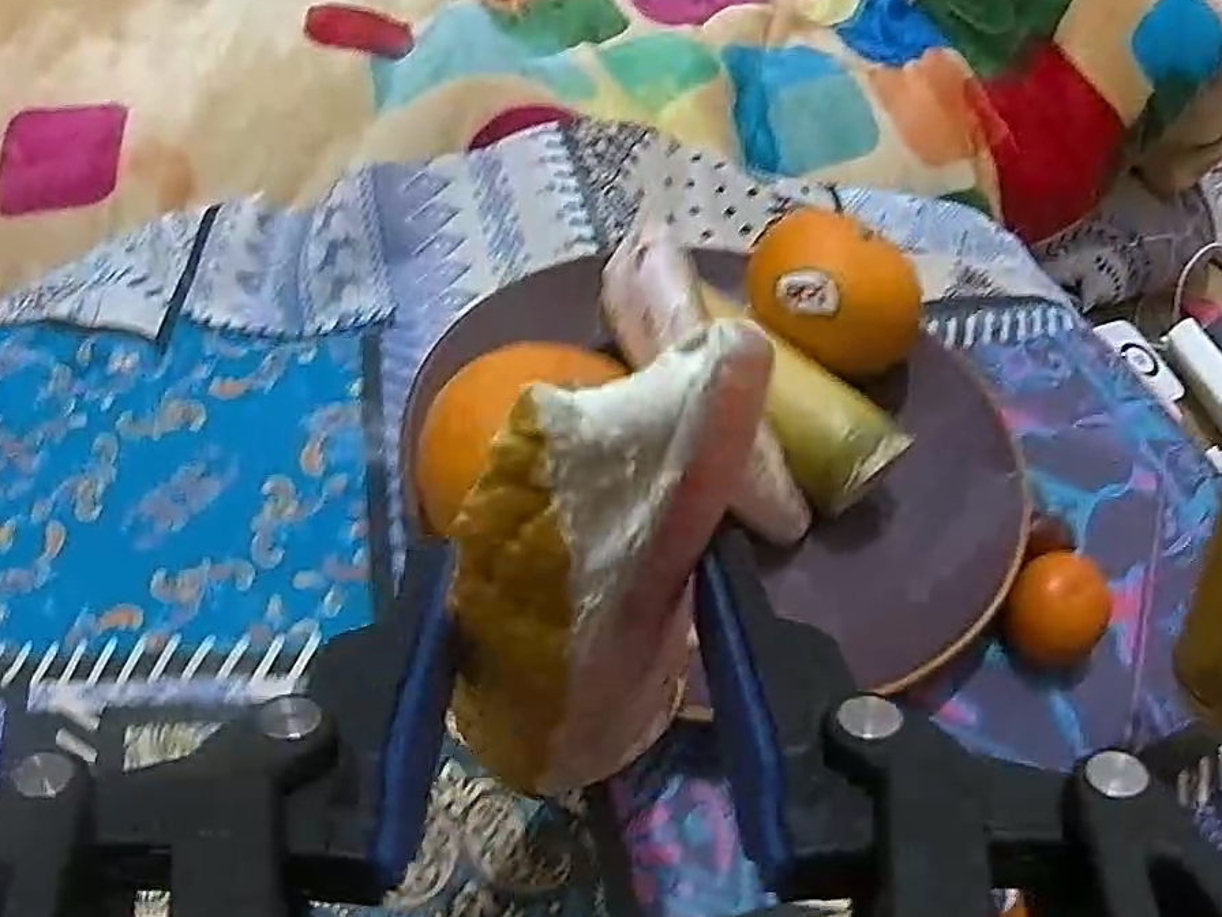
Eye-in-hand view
Before I do anything, I need to know how wide the small orange at (833, 288) is. No need to be exact.
Answer: about 6cm
What's the range from the camera to the brown plate? No need to be exact.
Answer: about 23cm
